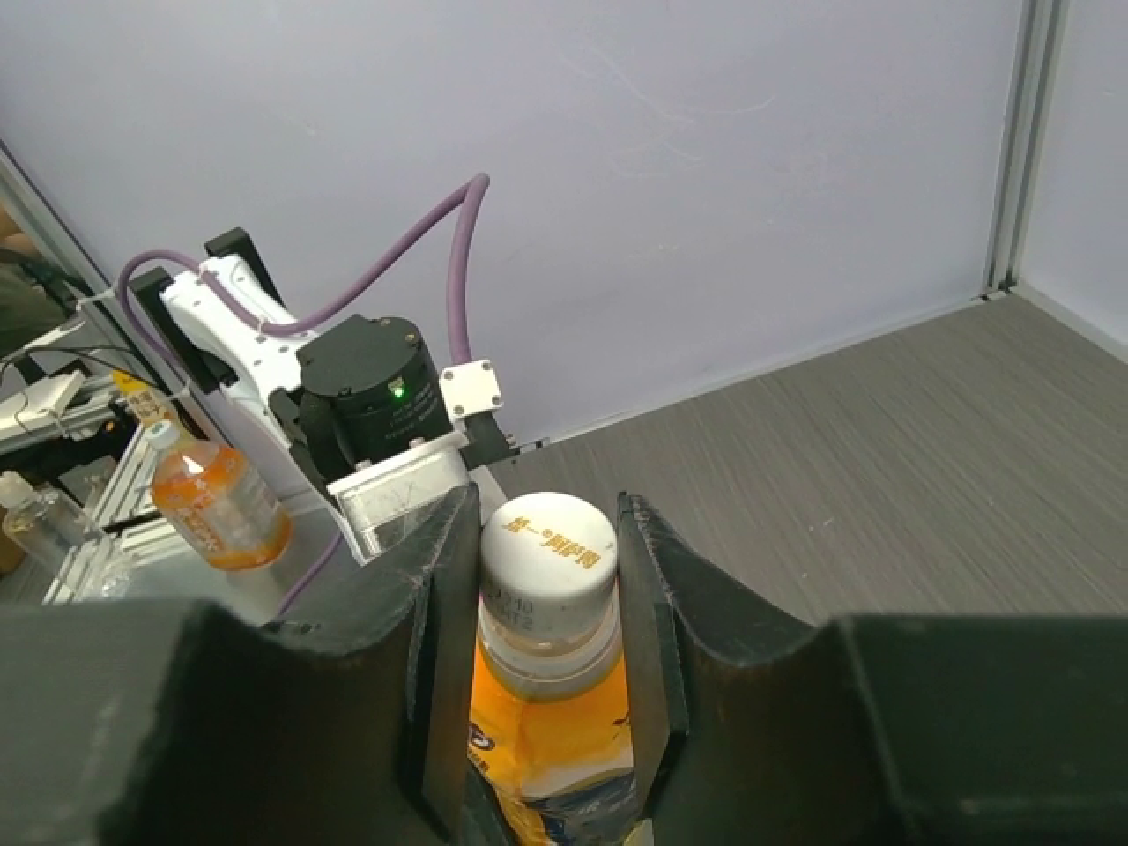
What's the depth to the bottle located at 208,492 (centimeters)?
roughly 73.2 cm
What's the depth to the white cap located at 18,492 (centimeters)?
roughly 75.6 cm
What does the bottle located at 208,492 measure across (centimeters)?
roughly 10.2 cm
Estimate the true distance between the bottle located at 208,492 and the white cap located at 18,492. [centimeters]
roughly 22.7 cm
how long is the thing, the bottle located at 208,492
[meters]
roughly 0.200 m
